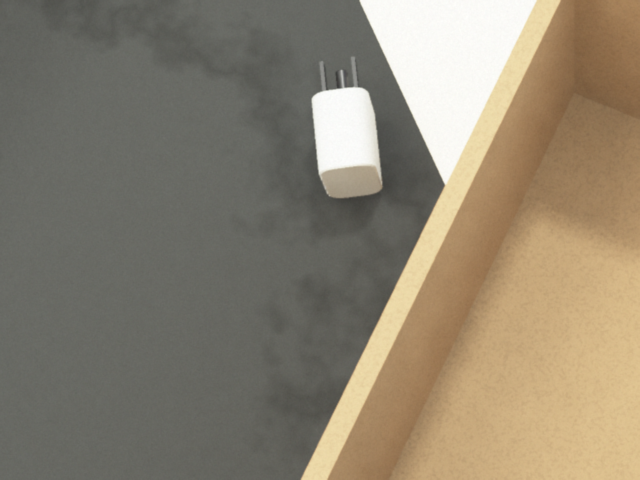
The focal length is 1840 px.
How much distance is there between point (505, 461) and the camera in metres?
0.701

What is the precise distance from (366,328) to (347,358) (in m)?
0.014

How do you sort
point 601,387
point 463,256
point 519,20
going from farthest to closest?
point 519,20, point 601,387, point 463,256

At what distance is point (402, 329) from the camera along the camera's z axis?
1.983ft

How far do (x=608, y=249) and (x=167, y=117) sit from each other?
0.190 meters

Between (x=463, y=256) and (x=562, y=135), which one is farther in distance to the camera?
(x=562, y=135)

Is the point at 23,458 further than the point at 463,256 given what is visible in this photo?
Yes

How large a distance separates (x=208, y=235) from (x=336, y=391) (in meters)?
0.084

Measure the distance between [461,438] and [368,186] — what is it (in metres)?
0.107

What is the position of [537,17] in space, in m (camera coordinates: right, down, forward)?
(0.074, -0.076, 0.625)

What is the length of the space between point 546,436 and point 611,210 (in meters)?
0.094

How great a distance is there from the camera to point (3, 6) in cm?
78.7

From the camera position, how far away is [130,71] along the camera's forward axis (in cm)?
77.1

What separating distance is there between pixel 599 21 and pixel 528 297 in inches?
4.67

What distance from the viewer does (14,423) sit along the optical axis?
2.408 ft

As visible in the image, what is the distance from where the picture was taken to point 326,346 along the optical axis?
72.6 centimetres

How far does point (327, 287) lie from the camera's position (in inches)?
28.85

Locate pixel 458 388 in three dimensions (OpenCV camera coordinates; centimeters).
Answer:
(5.4, 5.8, 71.1)

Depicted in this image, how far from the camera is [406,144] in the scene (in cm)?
74.6

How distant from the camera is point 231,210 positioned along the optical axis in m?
0.747

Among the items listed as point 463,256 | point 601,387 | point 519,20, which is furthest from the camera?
point 519,20

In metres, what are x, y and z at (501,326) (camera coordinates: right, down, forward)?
(0.071, 0.034, 0.716)
